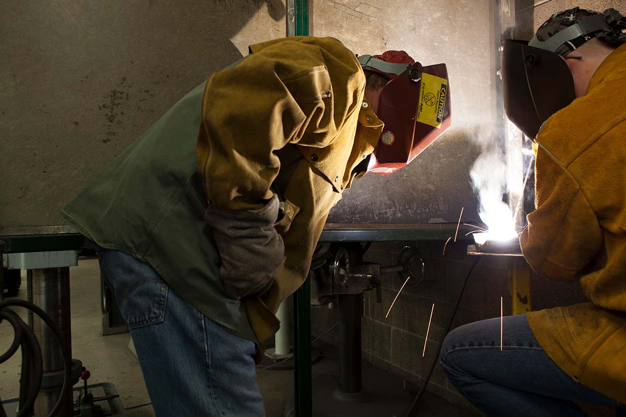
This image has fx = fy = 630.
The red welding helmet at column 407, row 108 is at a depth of 162 centimeters.
